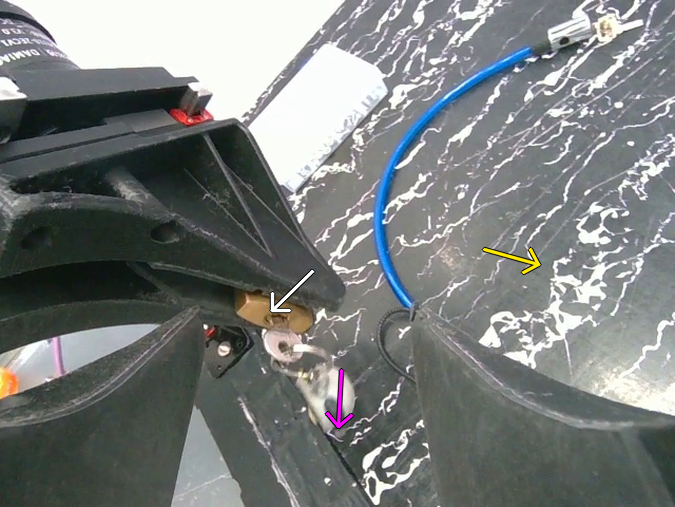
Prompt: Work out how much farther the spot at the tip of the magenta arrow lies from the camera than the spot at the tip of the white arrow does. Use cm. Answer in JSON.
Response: {"result_cm": 31.0}

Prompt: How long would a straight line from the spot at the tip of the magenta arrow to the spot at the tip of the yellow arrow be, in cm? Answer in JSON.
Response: {"result_cm": 25.7}

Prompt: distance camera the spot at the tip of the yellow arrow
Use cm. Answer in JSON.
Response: {"result_cm": 44.5}

